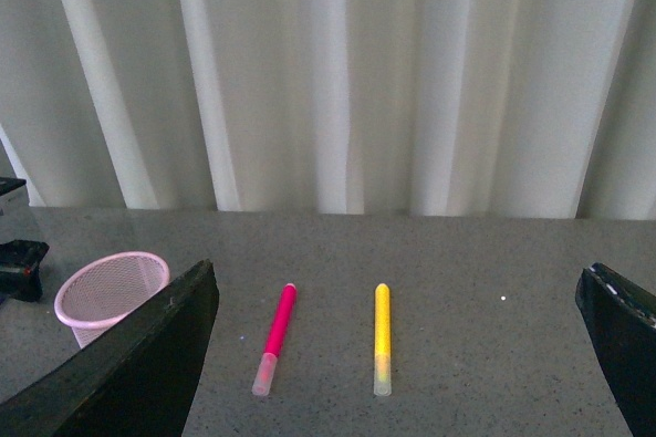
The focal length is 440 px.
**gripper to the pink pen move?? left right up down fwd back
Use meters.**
0.088 to the left, 0.289 down, 0.226 forward

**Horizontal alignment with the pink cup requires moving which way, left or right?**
left

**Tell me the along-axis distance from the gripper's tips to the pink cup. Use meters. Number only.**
0.217

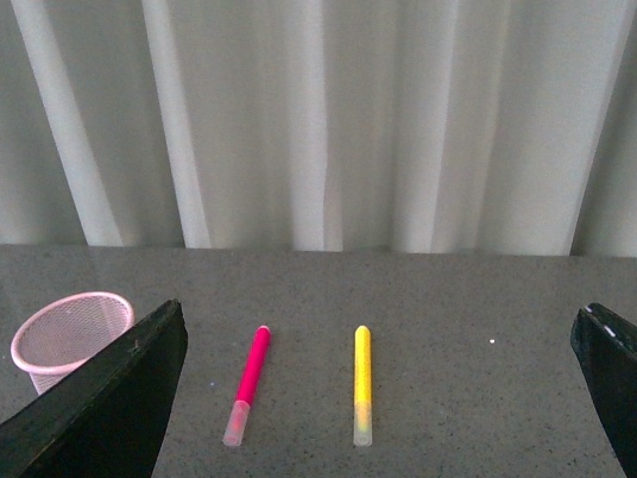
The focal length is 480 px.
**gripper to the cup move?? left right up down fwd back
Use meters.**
0.232 to the left, 0.222 down, 0.215 forward

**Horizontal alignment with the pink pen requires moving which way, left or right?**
left

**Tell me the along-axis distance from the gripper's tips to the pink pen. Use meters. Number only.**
0.226

